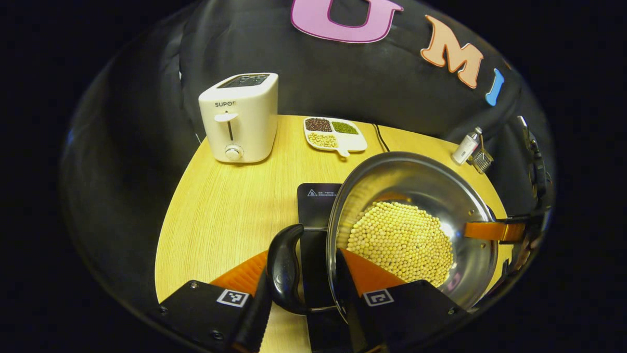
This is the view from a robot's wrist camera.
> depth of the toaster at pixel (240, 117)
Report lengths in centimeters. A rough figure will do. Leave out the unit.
22
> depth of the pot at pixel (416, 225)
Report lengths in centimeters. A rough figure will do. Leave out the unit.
19
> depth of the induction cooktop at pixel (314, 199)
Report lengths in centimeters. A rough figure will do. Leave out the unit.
22
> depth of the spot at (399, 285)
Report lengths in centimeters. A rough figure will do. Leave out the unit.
7
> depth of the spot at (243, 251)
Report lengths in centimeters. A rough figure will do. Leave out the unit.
19
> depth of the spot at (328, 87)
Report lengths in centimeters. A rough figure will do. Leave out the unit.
40
